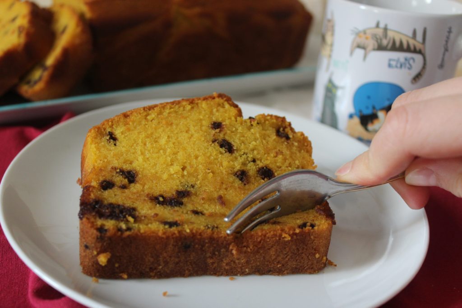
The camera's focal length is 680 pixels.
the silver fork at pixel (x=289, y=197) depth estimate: 28.0 cm
